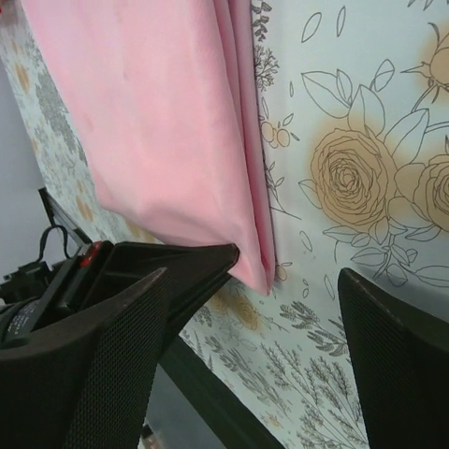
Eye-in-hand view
> Need the left-right offset of the pink cloth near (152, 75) wrt the fingertips.
left: 55 mm
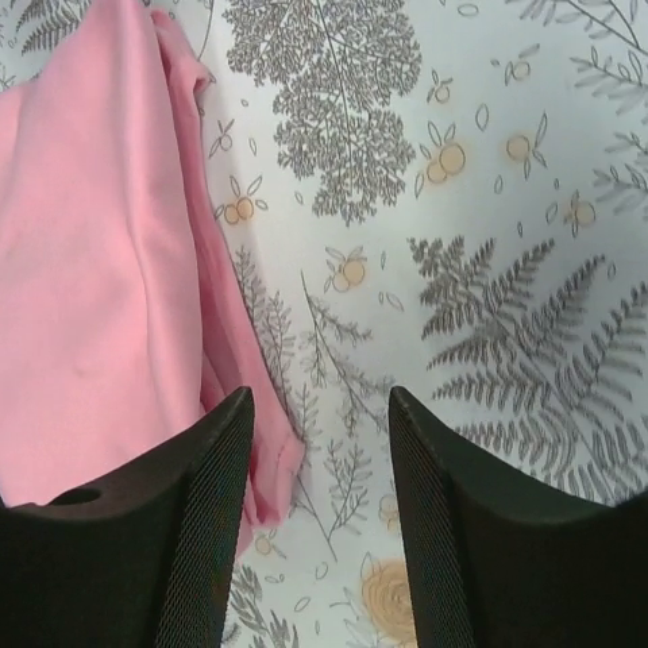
> Need the left-right offset of the pink cloth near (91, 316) wrt the fingertips.
left: 108 mm
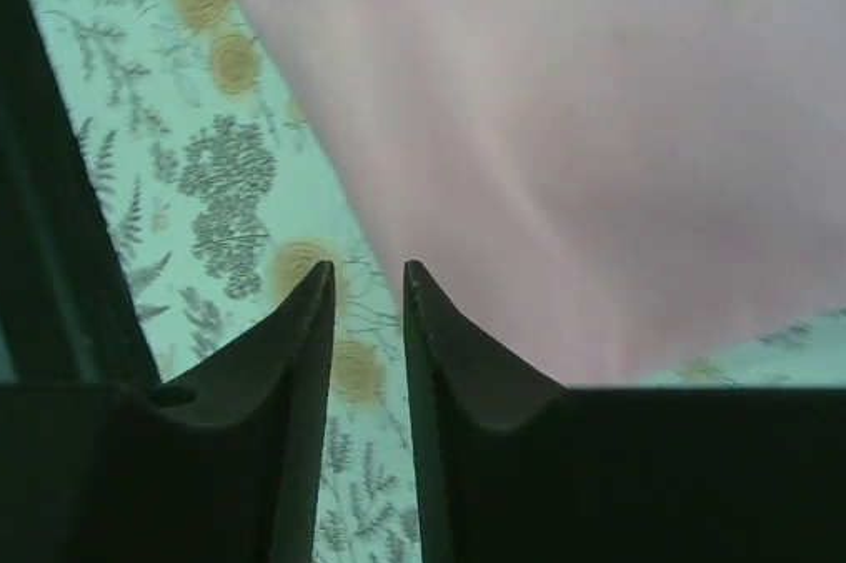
> Need the left-right offset of the pink cloth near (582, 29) wrt the fingertips.
right: 66 mm
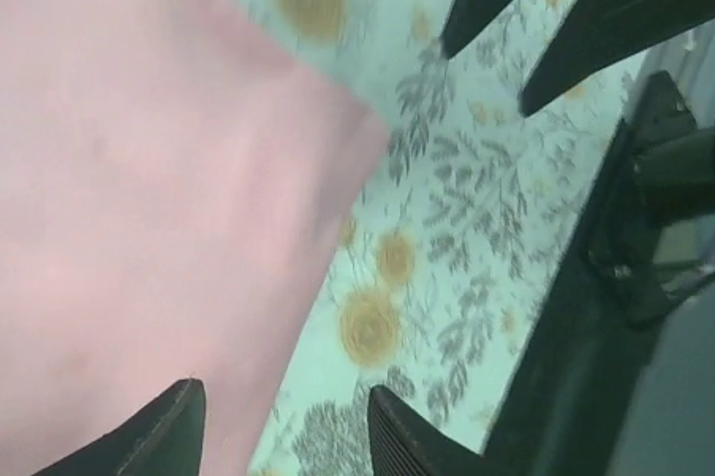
> Need the left-right offset of the pink cloth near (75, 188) wrt the fingertips.
left: 81 mm
